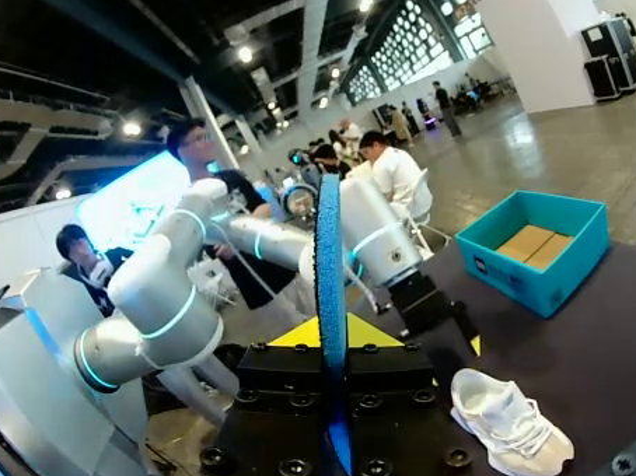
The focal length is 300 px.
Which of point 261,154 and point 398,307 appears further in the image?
point 261,154

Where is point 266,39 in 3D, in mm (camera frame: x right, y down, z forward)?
(-1229, -4375, 5447)

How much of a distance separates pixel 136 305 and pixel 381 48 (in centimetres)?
833.0

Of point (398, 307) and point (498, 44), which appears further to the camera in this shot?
point (498, 44)

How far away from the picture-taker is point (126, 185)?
1.62 m

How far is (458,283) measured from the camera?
84.1cm

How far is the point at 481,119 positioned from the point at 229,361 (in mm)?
6948

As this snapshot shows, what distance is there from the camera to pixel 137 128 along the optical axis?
5374 millimetres

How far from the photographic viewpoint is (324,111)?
668.5 centimetres

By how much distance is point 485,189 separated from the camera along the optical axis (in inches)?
122.97

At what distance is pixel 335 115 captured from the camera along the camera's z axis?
21.551 ft

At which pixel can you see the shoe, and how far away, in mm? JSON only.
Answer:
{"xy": [512, 423], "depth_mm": 347}

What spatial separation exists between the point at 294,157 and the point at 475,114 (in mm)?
5449

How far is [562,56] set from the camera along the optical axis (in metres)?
3.03

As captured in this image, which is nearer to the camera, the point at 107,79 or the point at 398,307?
the point at 398,307

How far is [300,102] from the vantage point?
6659 mm

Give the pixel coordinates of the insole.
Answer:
(329, 284)

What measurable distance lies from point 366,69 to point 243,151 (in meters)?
3.85

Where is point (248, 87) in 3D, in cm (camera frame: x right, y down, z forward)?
(-183.9, -379.6, 670.1)
